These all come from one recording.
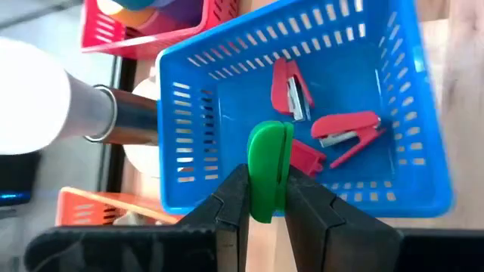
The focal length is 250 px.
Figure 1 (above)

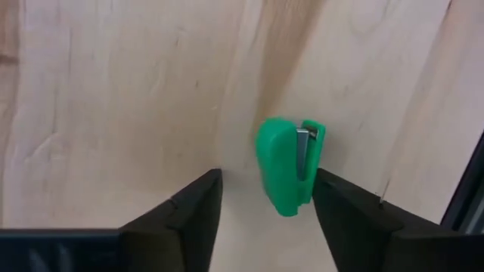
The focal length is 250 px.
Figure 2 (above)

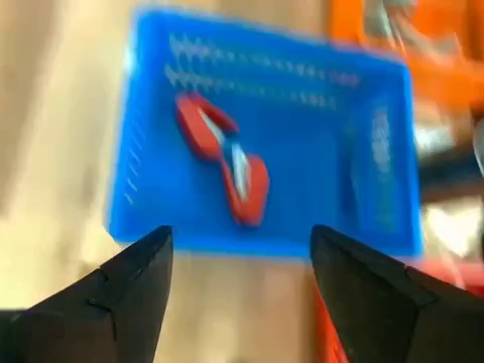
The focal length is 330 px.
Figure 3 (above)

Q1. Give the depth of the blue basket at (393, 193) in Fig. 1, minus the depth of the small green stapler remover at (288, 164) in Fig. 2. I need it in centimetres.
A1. 3.1 centimeters

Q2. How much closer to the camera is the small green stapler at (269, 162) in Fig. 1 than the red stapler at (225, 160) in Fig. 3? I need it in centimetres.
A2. 11.1 centimeters

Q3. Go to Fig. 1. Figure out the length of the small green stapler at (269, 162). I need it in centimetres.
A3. roughly 3.9 centimeters

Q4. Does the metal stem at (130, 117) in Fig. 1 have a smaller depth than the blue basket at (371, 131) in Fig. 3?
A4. yes

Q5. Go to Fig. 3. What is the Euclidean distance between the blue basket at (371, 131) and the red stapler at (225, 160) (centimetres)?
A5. roughly 9.0 centimeters

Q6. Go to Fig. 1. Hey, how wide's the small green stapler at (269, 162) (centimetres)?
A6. roughly 1.5 centimeters

